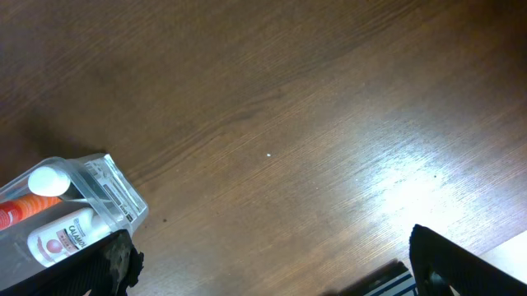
**What left-right shift would put the TCP in line with the bottle at (58, 239)? Measure in m.**
0.278 m left.

**What advance is still needed to bring the fingertips level with the bottle at (58, 239)? Measure in m.**
0.201 m.

